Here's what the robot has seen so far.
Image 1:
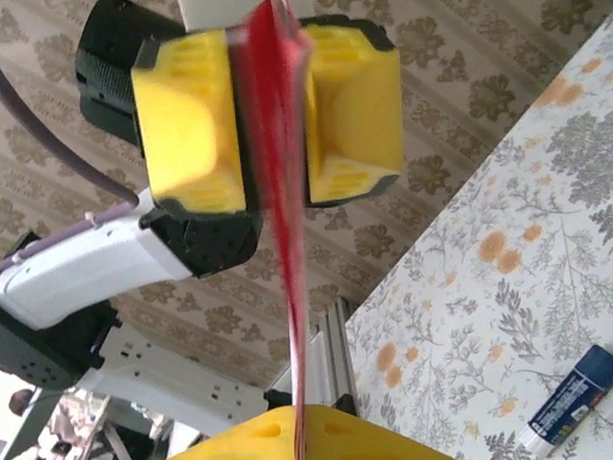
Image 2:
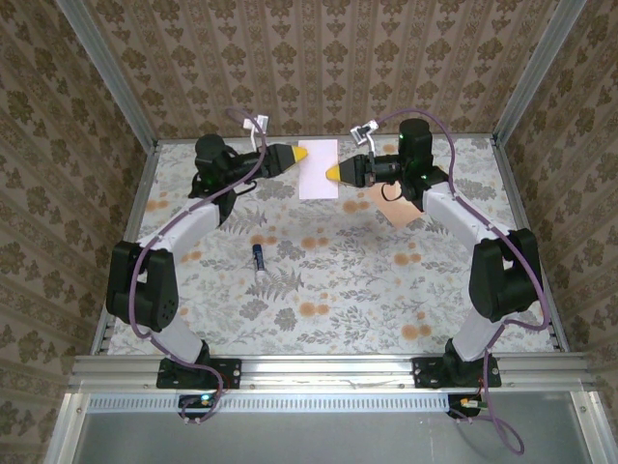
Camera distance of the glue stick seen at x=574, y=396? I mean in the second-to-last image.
about 13.7 inches
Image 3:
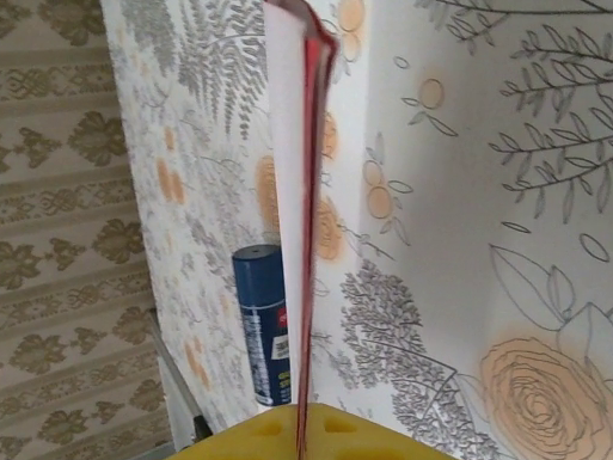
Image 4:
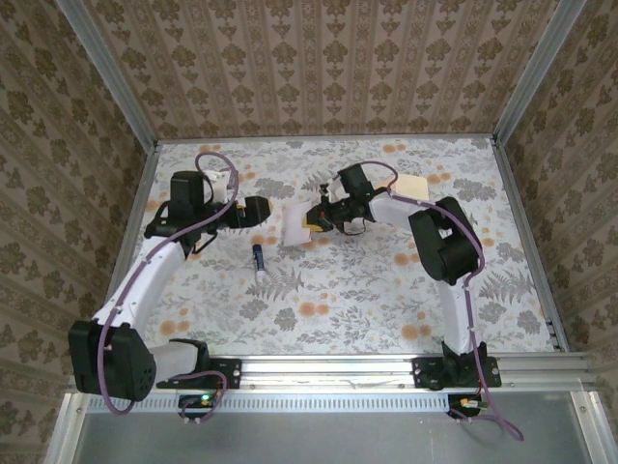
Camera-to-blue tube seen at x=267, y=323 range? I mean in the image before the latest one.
about 9.0 inches
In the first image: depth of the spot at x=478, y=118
about 27.9 inches
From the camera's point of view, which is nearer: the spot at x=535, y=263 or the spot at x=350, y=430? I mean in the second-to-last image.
the spot at x=350, y=430
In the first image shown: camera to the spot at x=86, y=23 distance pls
about 9.0 inches
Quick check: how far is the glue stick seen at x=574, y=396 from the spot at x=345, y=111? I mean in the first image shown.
about 13.5 inches
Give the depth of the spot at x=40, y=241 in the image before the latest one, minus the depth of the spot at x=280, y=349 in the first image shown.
-12.4 inches
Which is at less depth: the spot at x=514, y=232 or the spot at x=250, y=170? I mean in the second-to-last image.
the spot at x=514, y=232
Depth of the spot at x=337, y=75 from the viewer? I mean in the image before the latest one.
about 6.5 inches
